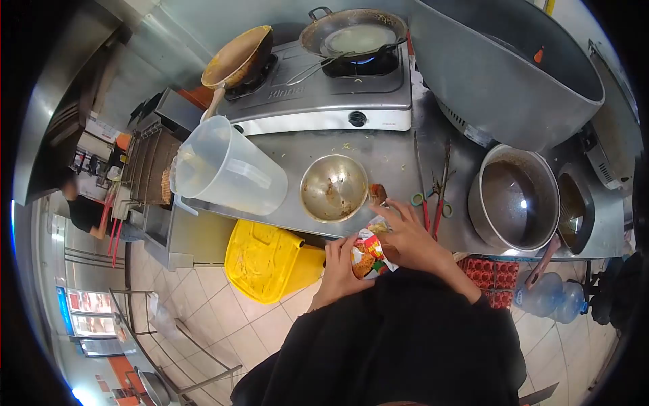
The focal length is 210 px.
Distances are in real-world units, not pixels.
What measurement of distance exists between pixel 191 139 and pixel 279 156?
0.286 metres

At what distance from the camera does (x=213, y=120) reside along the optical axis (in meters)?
0.393

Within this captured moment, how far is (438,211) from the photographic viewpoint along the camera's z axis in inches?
17.47

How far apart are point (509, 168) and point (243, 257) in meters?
1.123

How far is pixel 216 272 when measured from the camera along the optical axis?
156.3 centimetres

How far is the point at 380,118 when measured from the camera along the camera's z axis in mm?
482

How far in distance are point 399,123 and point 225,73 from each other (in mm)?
641

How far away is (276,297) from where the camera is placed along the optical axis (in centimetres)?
83.7

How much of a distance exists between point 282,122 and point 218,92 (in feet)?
0.754

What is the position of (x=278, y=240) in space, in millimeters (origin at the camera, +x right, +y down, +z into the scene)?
(-235, 159, 886)

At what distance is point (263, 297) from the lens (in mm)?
848

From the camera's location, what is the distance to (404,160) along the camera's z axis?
506 mm

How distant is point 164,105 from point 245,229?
2.293ft

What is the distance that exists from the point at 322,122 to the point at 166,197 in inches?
29.74

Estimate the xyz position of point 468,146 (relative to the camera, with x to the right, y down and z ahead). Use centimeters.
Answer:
(35.7, -15.2, 44.6)

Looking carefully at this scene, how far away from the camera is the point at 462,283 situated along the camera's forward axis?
273 millimetres

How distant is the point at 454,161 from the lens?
501mm

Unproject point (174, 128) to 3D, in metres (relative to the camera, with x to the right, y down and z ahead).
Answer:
(-0.686, -0.327, 0.671)

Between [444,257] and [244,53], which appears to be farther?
[244,53]
